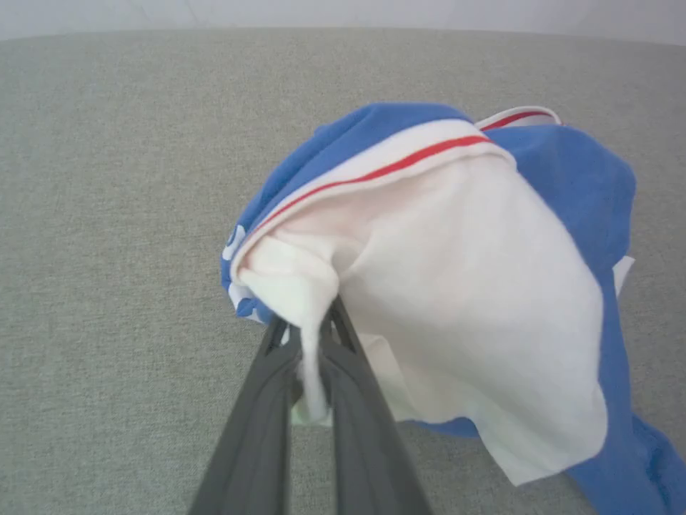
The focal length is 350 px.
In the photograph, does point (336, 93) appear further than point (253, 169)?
Yes

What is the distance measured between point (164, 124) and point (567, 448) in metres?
0.289

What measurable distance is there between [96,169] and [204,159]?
70 millimetres

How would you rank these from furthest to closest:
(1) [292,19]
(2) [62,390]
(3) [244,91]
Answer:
(1) [292,19] → (3) [244,91] → (2) [62,390]

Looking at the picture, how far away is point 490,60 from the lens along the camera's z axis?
1.166 feet

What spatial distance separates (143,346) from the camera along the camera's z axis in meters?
0.169

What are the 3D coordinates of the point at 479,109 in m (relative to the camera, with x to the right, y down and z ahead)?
(0.113, -0.124, 0.297)

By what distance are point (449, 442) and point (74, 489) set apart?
17.0 centimetres

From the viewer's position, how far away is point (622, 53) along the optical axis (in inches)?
16.04

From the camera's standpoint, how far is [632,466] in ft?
0.542

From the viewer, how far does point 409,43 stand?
0.358 metres

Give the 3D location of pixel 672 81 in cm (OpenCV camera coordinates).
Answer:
(36.8, -19.7, 38.9)

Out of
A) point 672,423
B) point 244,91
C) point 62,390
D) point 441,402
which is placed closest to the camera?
point 441,402

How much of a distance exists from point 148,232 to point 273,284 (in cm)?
14.4

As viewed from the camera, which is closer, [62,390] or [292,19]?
[62,390]

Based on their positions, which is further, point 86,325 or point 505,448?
point 86,325

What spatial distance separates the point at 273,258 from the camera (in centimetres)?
9.6

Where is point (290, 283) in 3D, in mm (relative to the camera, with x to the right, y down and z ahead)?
(-14, 7, 90)

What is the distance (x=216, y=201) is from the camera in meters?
0.213

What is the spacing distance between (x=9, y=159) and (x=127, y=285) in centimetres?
14.6

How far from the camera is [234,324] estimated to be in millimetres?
178

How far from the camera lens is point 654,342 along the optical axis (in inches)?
8.34

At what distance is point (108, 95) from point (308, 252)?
273 millimetres
